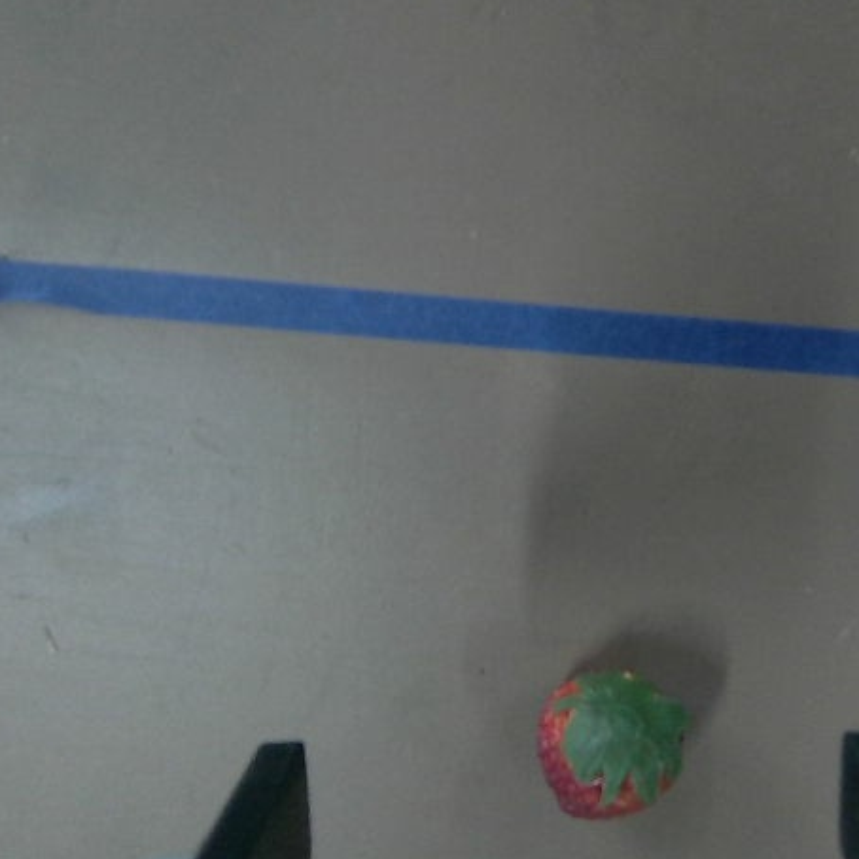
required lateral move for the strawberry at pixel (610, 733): right
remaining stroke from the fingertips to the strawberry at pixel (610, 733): 2.3 centimetres
